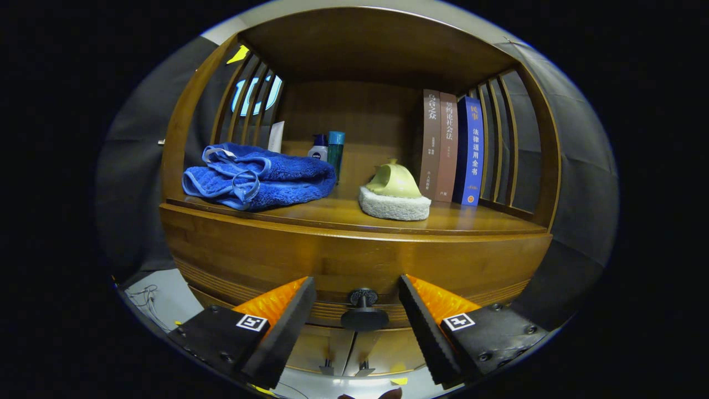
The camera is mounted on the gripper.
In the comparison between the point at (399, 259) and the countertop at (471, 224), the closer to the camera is the point at (399, 259).
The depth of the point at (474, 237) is 139mm.
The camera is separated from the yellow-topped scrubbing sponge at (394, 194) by 170mm.
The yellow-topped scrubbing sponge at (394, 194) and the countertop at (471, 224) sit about 92mm from each other.
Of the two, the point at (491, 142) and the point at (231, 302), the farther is the point at (491, 142).
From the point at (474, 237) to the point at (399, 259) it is 76mm.
